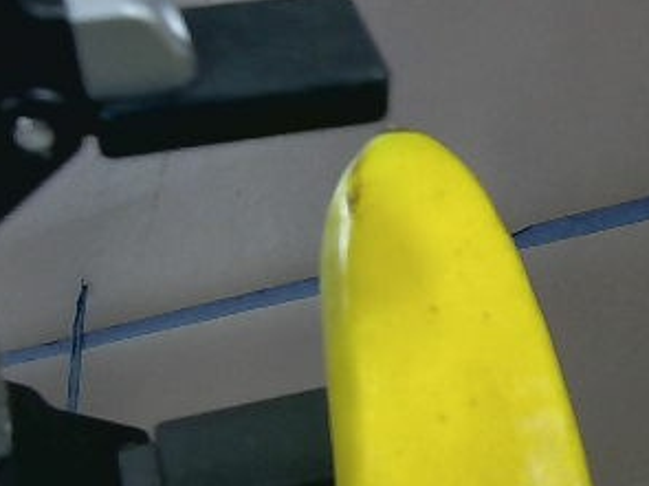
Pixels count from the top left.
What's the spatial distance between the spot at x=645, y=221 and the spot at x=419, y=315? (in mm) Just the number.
283
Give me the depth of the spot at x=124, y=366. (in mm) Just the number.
596
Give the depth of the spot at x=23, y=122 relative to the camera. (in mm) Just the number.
140
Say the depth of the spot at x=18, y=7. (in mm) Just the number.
133
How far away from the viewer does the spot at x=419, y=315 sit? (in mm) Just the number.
148
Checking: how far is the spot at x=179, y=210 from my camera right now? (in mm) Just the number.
601
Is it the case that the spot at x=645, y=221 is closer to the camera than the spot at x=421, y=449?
Nope
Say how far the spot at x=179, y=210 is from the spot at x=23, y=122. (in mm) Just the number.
463
